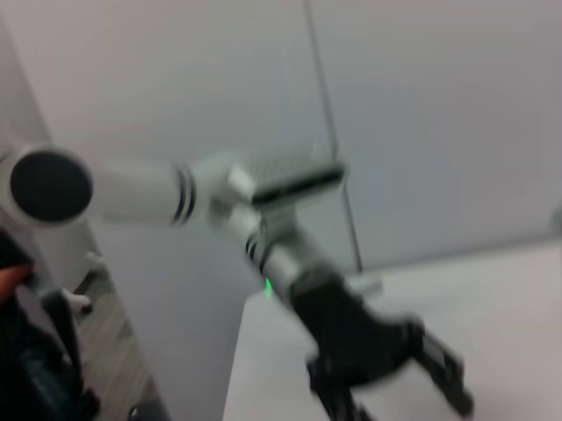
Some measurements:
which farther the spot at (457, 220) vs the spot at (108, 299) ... spot at (108, 299)
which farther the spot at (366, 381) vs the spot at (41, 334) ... spot at (41, 334)
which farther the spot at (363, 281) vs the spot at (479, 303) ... spot at (363, 281)
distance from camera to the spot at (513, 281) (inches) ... 27.3
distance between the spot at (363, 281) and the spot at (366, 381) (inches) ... 15.1
